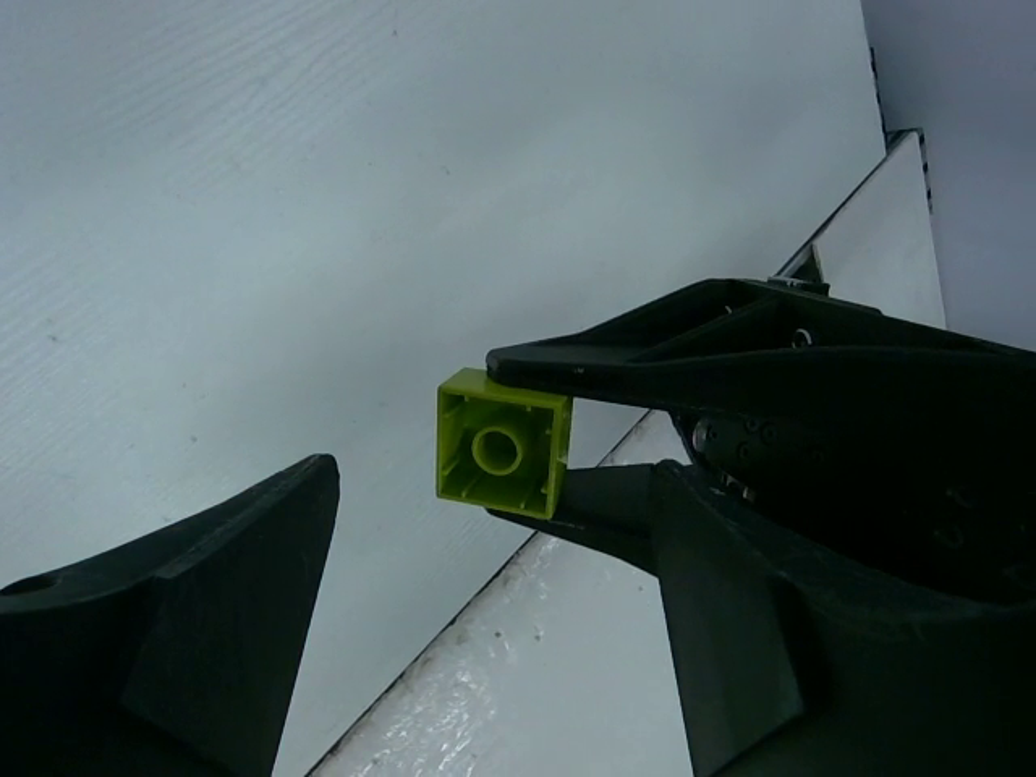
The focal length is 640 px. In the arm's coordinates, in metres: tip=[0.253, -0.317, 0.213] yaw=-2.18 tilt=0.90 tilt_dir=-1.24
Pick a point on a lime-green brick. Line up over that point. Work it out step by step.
Lime-green brick: pixel (502, 457)
Spot straight below the gripper: (446, 452)
Gap right in the image: about 0.011 m
Gap up in the image: about -0.001 m
Image right, in the arm's axes = (cos(yaw), sin(yaw)) = (cos(-2.18), sin(-2.18)) = (-0.572, -0.820)
Image up, in the arm's axes = (-sin(yaw), cos(yaw)) = (0.820, -0.572)
Move = gap right * image right + gap up * image up = 0.011 * (-0.572, -0.820) + (-0.001) * (0.820, -0.572) = (-0.007, -0.008) m
Target = tip + move = (0.253, -0.317) + (-0.007, -0.008) = (0.246, -0.325) m
Length of the move = sqrt((-0.007)^2 + (-0.008)^2) = 0.011 m
Lined up to begin with (within 0.02 m)? 0.011 < 0.02, so yes
